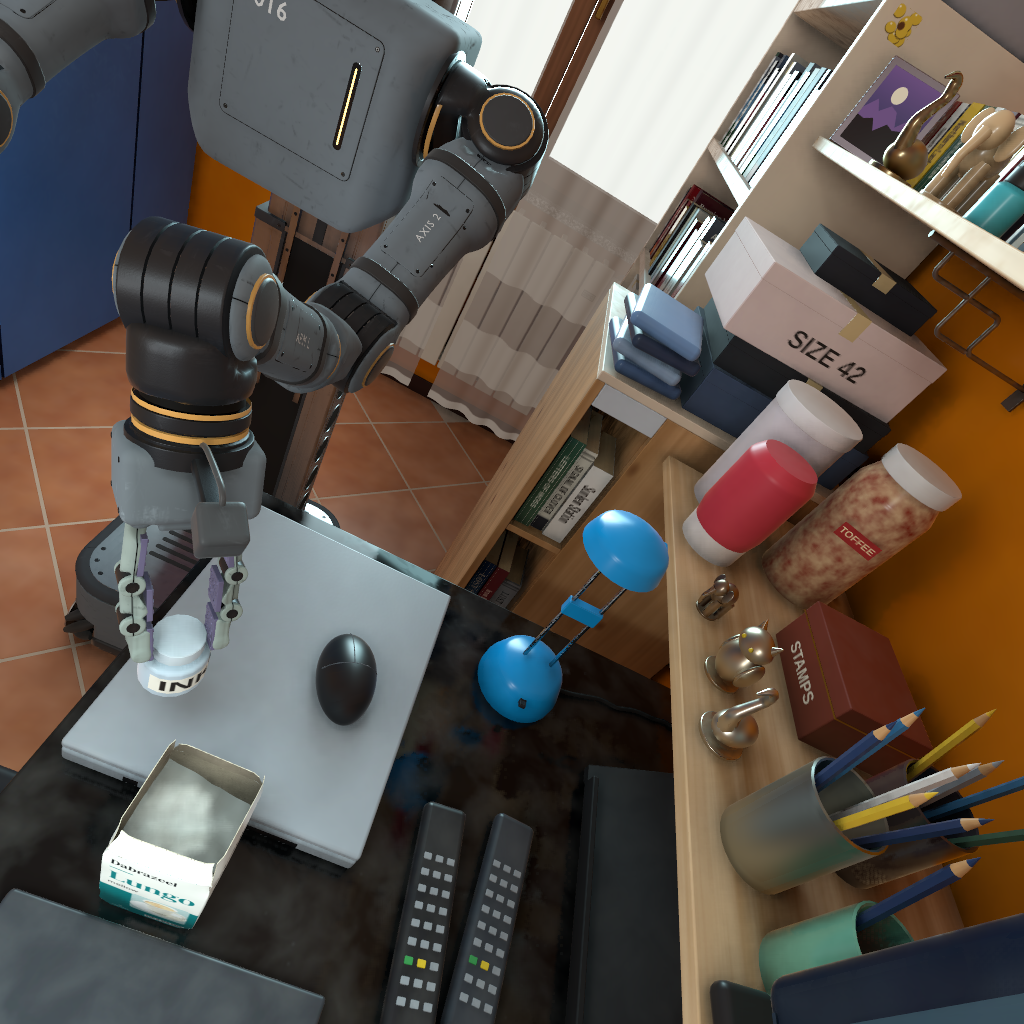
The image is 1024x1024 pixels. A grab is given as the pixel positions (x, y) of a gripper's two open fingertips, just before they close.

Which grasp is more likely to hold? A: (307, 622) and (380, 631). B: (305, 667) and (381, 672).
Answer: B

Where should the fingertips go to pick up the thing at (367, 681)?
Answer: [[305, 677], [381, 679]]

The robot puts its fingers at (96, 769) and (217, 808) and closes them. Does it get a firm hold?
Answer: No

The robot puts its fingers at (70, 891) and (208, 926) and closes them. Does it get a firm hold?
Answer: No

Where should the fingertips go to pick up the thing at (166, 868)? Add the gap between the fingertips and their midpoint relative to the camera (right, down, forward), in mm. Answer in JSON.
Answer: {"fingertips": [[89, 861], [234, 868]], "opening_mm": 88, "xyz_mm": [-233, 237, 408]}

